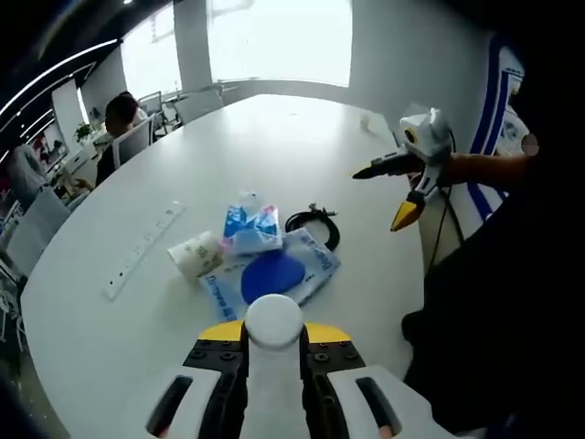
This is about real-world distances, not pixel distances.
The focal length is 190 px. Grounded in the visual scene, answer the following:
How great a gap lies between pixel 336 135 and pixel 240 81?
209.2cm

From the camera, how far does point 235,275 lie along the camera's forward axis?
12.84 inches

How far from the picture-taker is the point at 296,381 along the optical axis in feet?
0.756

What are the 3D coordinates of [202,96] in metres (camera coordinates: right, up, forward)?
(-0.687, 1.118, 1.217)

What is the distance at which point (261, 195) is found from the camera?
494 mm

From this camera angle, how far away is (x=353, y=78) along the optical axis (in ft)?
4.752

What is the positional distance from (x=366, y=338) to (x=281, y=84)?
8.073 ft

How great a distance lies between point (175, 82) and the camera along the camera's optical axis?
2.110m

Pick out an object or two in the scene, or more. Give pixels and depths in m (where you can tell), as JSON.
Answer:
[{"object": "round white table", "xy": [274, 137], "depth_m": 0.729}, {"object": "long white power strip", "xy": [143, 249], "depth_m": 0.391}, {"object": "clear water bottle", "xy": [273, 322]}]

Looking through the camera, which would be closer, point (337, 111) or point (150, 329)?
point (150, 329)

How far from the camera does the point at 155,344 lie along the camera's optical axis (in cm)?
25.6

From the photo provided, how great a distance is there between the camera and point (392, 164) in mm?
318

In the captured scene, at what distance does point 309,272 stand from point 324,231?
11.3 cm

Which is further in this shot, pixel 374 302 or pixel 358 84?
pixel 358 84

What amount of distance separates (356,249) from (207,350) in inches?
14.18

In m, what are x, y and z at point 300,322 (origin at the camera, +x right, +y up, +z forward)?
(0.008, -0.051, 0.100)

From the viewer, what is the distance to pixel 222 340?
0.267ft

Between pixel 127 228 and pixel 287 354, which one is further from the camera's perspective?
pixel 127 228
